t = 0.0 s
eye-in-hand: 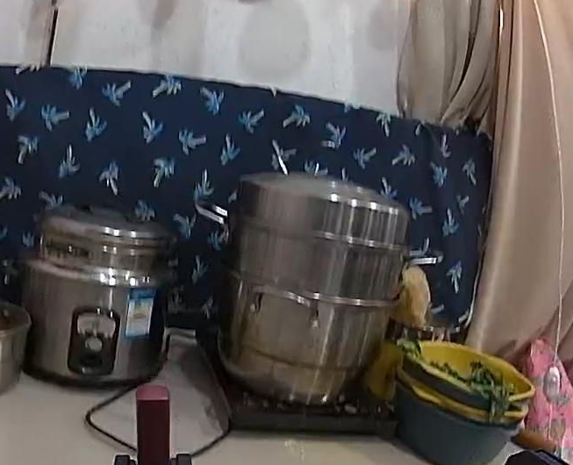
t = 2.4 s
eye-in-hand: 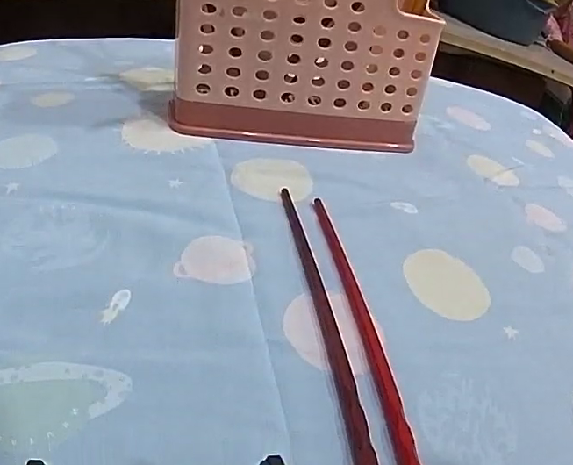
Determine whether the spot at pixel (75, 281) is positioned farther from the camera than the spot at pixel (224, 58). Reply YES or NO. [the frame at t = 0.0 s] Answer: NO
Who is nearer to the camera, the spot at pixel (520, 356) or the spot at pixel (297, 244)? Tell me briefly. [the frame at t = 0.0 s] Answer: The nearer one is the spot at pixel (297, 244).
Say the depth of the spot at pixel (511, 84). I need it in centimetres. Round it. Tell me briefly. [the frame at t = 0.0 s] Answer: That's 112 centimetres.
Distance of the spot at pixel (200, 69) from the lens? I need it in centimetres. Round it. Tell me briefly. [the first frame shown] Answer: Roughly 114 centimetres.
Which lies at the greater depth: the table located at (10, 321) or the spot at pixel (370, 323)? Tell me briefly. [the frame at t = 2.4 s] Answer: I'd go with the spot at pixel (370, 323).
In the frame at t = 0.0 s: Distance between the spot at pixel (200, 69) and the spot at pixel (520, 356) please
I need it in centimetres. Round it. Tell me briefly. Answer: I'd say 97 centimetres.
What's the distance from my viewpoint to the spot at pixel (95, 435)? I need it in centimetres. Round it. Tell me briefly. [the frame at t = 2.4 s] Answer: About 17 centimetres from the camera.
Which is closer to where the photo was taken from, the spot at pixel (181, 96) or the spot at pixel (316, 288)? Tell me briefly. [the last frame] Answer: The spot at pixel (316, 288).
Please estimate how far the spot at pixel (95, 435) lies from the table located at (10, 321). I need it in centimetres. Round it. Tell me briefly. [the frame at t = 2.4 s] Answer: Estimated: 7 centimetres.
